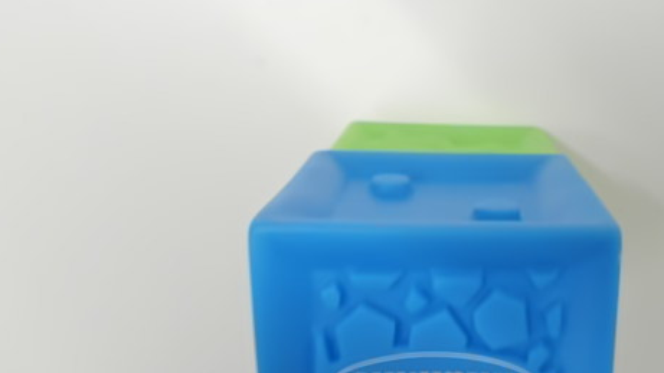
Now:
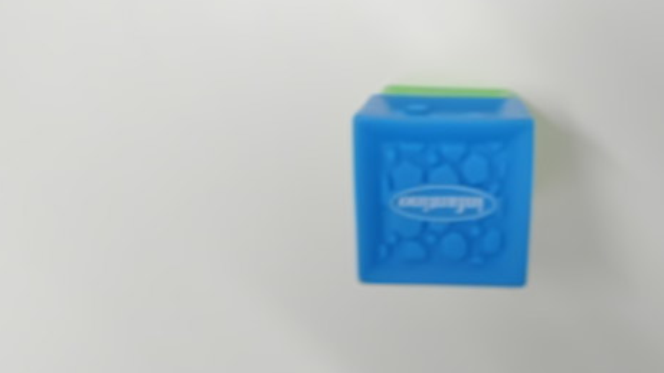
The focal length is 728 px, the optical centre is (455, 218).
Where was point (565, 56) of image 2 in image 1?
[627, 81]
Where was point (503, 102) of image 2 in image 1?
[546, 168]
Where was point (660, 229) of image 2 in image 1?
out of view
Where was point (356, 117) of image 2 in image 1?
[258, 228]
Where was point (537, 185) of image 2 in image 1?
hidden
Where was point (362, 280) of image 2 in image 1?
out of view
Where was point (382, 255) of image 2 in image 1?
out of view
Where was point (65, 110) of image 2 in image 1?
out of view
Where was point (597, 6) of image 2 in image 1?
out of view
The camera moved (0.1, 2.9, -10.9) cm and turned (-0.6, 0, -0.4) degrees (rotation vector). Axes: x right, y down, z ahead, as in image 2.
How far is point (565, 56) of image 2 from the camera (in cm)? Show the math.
Match in image 1: (627, 81)
Lens distortion: small
Without the rotation = (627, 81) rotated by (0.6, 0, 0.4) degrees = (628, 74)
Parallax in x = 628 - 565 = 63 px
Pixels from centre = 628 - 455 = 173 px
Depth = (focal length * move right - pixels from centre * move ahead) / parallax = (728 * 0.1 - 173 * (-10.9)) / 63 = (72.8 - (-1885.7)) / 63 = 1958.5 / 63 = 31.1 cm
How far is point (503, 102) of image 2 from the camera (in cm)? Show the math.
Match in image 1: (546, 168)
Lens distortion: small
Without the rotation = (546, 168) rotated by (0.6, 0, 0.4) degrees = (546, 161)
Parallax in y = 161 - 102 = 59 px
Pixels from centre = 161 - 218 = -57 px
Depth = (focal length * move down - pixels from centre * move ahead) / parallax = (728 * 2.9 - (-57) * (-10.9)) / 59 = (2111.2 - 621.3) / 59 = 1489.9 / 59 = 25.3 cm
